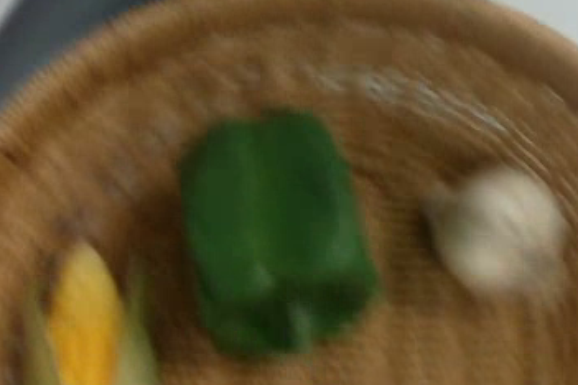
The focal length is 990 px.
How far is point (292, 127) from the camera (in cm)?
34.8
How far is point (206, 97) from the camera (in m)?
0.383
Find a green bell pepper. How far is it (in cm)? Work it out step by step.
Pixel: (277, 241)
Endpoints: (249, 120), (301, 351)
Size in the image = sqrt((301 - 249)^2 + (351 - 120)^2) = 237 px
Physical size ≈ 8.4 cm
Depth = focal length * physical size / size in the image = 990 * 8.4 / 237 = 35.1 cm
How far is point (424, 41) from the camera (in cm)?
37.1
